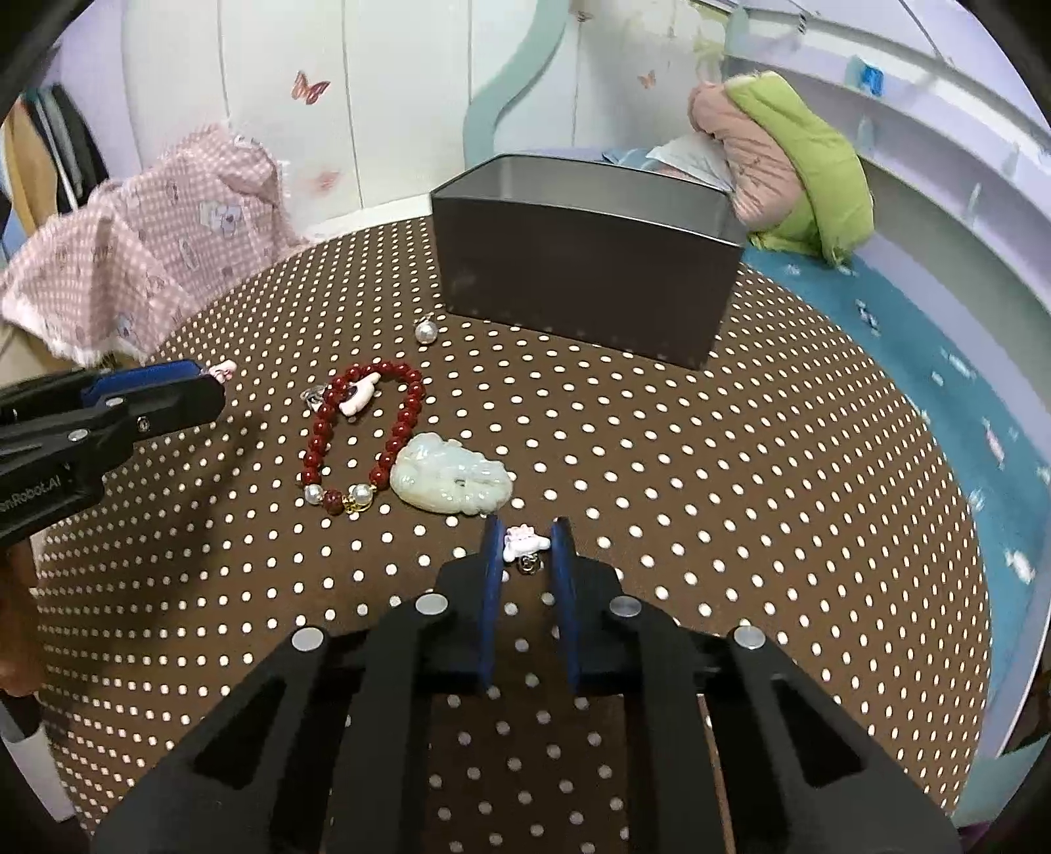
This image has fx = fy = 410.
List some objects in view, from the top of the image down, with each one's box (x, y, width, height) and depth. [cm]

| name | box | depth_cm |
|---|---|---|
| pink pillow | [688, 83, 115, 148] | 80.0 |
| dark brown box | [431, 154, 315, 215] | 15.4 |
| silver bead | [414, 318, 25, 28] | 19.1 |
| red bead bracelet | [301, 361, 123, 155] | 13.5 |
| silver bead | [304, 483, 20, 22] | 13.6 |
| silver bead | [349, 483, 25, 27] | 13.5 |

